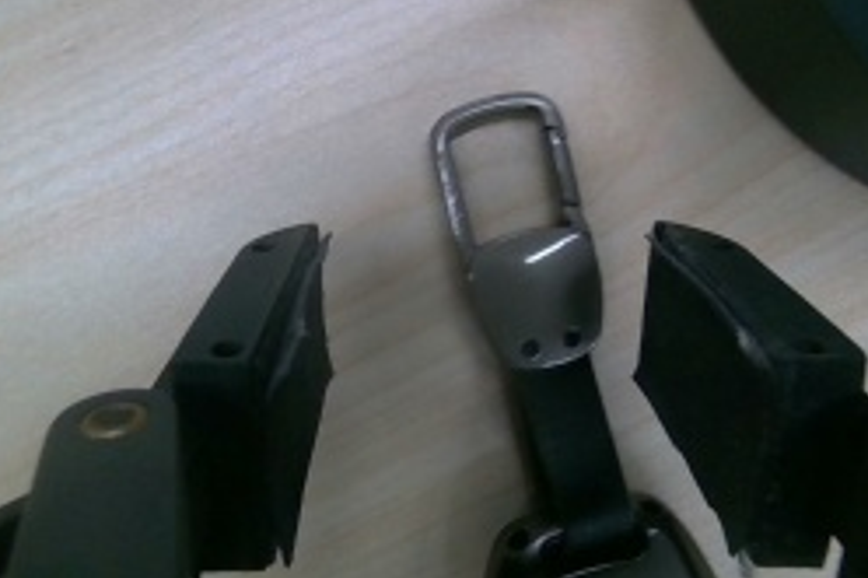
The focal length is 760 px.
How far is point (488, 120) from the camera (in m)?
0.123
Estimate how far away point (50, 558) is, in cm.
5.3
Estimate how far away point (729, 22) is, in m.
0.117
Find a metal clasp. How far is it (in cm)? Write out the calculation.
Location: (533, 267)
Edges: (487, 98), (554, 366)
Size in pixels = sqrt((554 - 487)^2 + (366 - 98)^2) = 276 px
Physical size: about 4.3 cm
Depth = focal length * physical size / size in pixels = 760 * 4.3 / 276 = 11.8 cm
